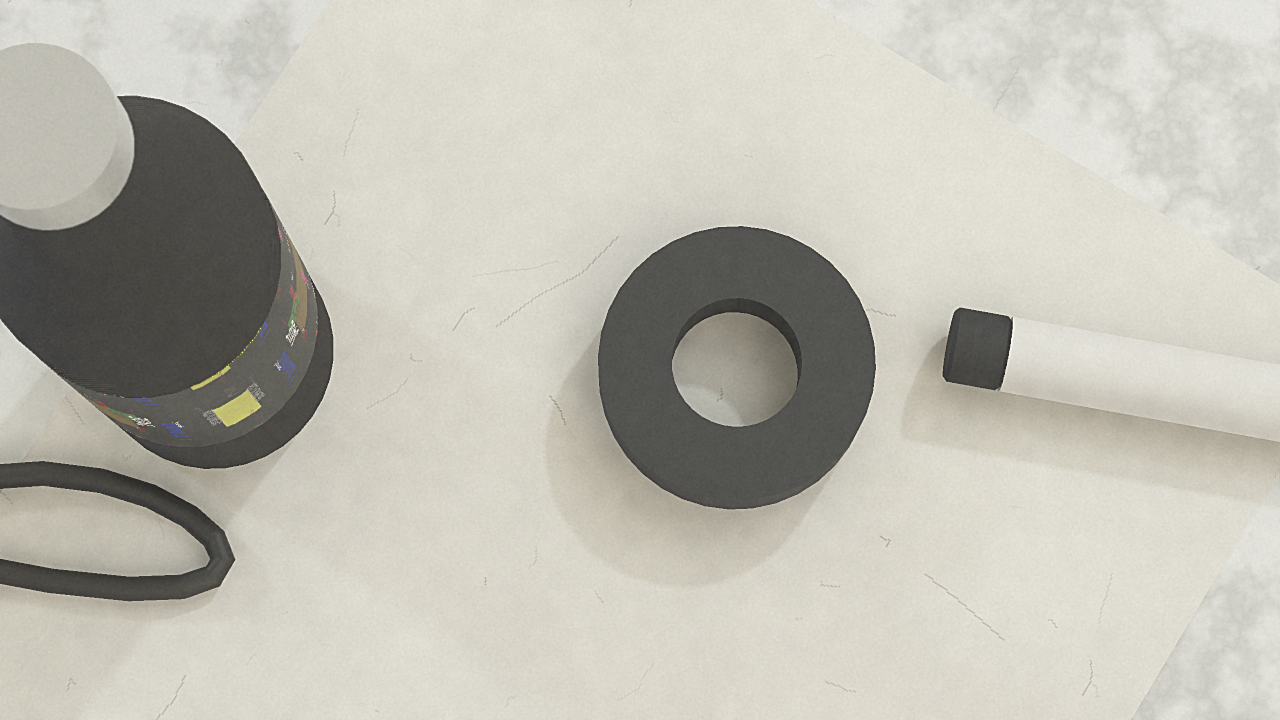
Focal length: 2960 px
Q: Looking at this photo, what's the depth of the surface at (278, 301)? Roughly is fine. Tell me briefly.
A: Looks like 0.64 m.
Q: Could you estimate how far the bottle near (152, 267) is from the camera? Roughly is fine. Tell me briefly.
A: About 0.57 m.
Q: The surface at (76, 385) — depth? Roughly is fine. Tell me briefly.
A: Estimated at 0.63 m.
